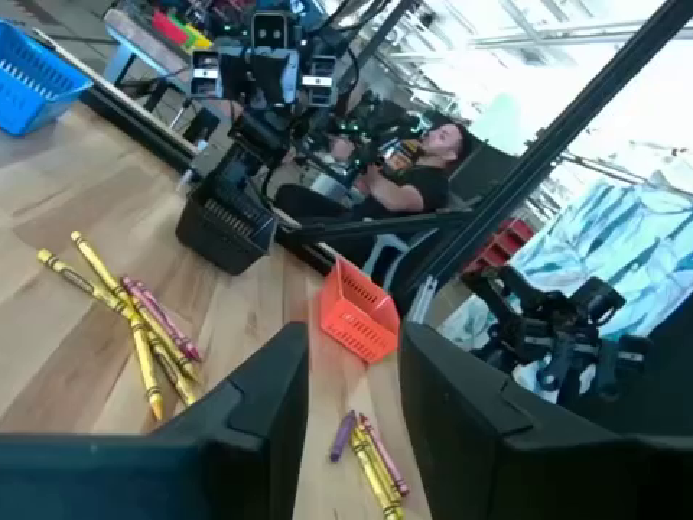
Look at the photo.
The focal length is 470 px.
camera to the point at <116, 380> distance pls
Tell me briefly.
The point at <116, 380> sits about 31 cm away.
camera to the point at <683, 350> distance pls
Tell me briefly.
The point at <683, 350> sits about 62 cm away.
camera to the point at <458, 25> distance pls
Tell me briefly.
The point at <458, 25> sits about 416 cm away.
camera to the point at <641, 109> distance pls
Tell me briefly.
The point at <641, 109> sits about 339 cm away.
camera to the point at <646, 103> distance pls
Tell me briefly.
The point at <646, 103> sits about 337 cm away.
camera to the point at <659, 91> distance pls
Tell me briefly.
The point at <659, 91> sits about 330 cm away.
